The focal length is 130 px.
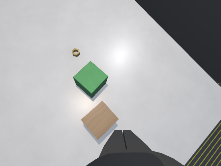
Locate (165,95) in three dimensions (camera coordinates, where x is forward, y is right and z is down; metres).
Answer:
(0.351, 0.152, 0.034)

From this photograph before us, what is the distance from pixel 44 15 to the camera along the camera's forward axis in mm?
380

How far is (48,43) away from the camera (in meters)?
0.35

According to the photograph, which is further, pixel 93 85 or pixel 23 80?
pixel 23 80

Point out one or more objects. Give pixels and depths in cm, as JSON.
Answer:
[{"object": "nut", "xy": [75, 50], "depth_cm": 35.2}, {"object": "block", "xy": [90, 79], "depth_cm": 28.0}]

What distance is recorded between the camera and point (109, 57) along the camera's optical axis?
365 millimetres

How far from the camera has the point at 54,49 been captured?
0.35 meters

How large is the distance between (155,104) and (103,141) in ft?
0.54

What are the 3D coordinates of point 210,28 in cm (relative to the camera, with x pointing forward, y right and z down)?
(49.9, 39.1, -21.3)

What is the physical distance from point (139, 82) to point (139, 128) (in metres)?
0.12

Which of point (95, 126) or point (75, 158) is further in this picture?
point (75, 158)

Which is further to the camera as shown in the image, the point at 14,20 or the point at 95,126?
the point at 14,20

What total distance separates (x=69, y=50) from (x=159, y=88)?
27.2 cm

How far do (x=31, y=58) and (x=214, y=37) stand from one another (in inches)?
25.75

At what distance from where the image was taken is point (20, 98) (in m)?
0.30

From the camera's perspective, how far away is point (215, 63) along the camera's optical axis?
0.56m

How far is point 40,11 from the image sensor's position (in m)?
0.38

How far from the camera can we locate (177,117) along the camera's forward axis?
0.34 m
